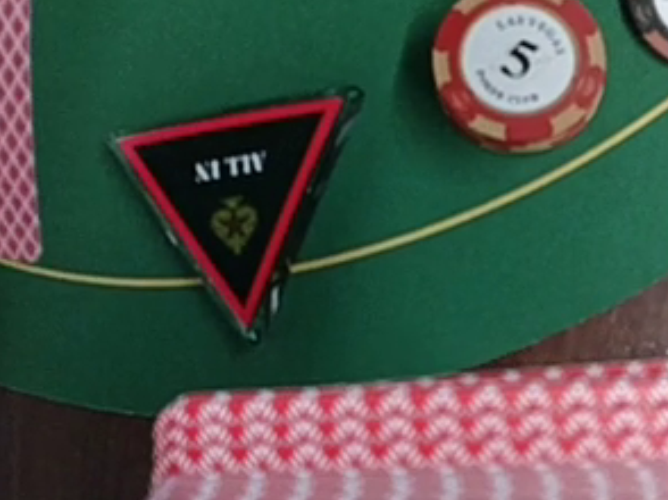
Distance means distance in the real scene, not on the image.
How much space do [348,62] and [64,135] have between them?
0.277 ft

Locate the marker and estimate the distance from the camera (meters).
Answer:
(239,198), 0.191 meters

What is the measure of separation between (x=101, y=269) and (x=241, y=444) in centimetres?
16.0

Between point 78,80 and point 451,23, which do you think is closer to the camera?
point 451,23

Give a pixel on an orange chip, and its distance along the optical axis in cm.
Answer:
[519,64], 17.0 cm

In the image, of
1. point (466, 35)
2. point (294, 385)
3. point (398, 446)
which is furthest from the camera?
point (294, 385)

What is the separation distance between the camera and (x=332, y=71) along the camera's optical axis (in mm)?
197

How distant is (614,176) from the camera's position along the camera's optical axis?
0.181 metres

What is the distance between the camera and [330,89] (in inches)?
7.72

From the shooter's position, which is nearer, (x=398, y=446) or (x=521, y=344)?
(x=398, y=446)

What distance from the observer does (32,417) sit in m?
0.219

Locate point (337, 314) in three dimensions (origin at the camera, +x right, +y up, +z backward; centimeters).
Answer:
(0.1, -1.7, -19.6)

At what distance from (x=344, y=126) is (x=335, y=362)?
0.060 m

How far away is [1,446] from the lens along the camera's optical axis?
0.728 feet

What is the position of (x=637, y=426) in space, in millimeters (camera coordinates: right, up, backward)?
(25, -14, -58)

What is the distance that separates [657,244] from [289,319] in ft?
0.315

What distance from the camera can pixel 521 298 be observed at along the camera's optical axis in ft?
0.611

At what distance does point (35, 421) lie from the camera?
21.9cm

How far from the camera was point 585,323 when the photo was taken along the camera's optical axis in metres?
0.184
